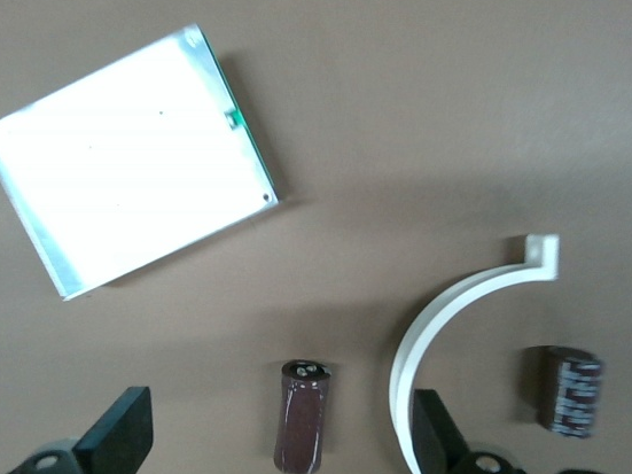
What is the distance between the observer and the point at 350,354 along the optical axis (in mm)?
280

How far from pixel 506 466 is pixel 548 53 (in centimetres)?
24.4

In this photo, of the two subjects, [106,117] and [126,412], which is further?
[106,117]

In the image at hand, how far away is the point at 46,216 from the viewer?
0.763ft

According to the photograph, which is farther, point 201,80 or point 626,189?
point 626,189

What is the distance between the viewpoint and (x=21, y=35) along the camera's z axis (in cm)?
26.2

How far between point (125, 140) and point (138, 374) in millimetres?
150

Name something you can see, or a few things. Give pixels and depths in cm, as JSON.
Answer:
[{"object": "brown capacitor", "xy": [304, 416], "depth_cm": 26.1}]

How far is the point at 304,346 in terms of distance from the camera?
0.919 ft

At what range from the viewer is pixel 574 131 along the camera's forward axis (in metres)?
0.266

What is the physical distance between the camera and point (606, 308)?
0.276m

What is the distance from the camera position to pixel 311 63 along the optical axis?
0.263 m

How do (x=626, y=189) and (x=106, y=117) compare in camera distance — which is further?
(x=626, y=189)

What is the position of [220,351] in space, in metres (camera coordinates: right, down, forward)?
(-0.061, 0.073, 0.281)

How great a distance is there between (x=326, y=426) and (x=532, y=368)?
5.38 inches

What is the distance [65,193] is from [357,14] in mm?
191

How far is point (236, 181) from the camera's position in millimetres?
231

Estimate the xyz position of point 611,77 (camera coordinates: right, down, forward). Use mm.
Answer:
(174, -93, 263)
